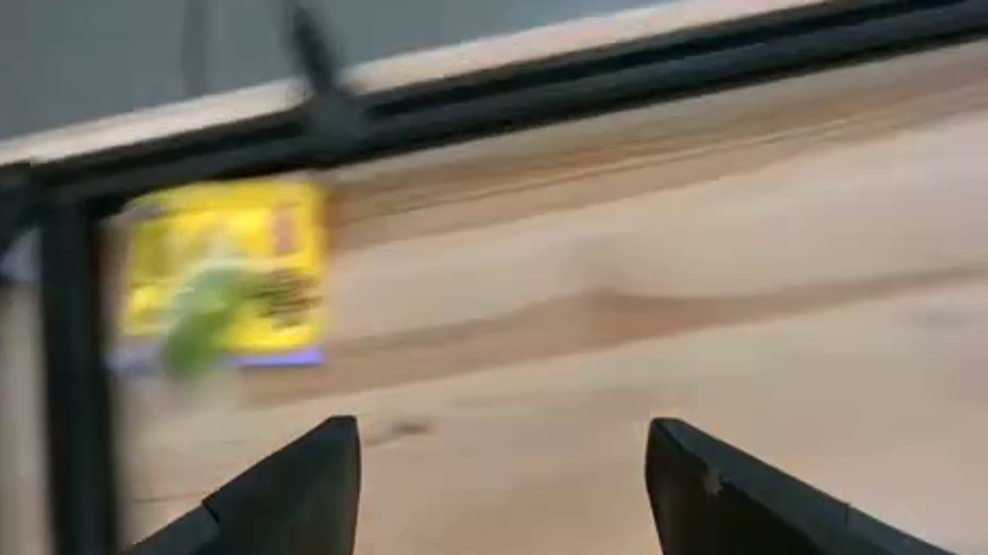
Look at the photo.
Tell me if the yellow Sour Patch packet is wider than 19 cm.
A: No
B: Yes
-> A
the depth at the yellow Sour Patch packet?
A: 9.4 cm
B: 5.5 cm
C: 27.9 cm
D: 16.2 cm
-> C
